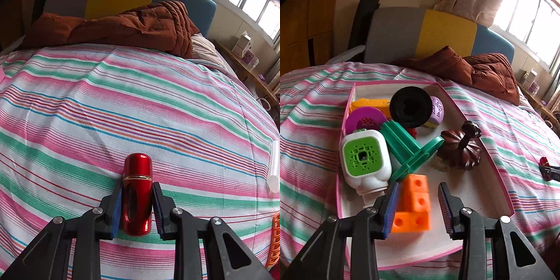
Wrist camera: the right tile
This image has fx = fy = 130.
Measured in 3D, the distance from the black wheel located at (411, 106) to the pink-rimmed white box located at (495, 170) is 14.4 cm.
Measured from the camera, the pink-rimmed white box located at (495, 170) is 15.5 cm away.
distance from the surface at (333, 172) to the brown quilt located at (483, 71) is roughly 55.5 cm
